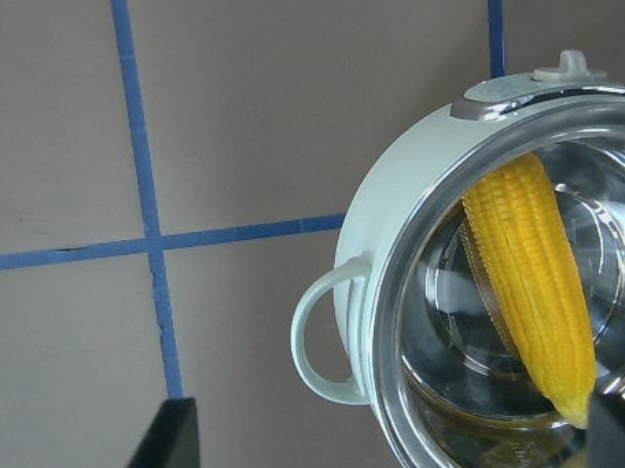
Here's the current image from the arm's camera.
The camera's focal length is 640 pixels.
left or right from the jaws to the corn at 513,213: right
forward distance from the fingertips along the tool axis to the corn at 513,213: 18.8 centimetres
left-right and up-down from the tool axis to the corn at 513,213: 8.3 centimetres to the right / 2.1 centimetres up
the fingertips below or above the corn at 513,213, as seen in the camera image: below
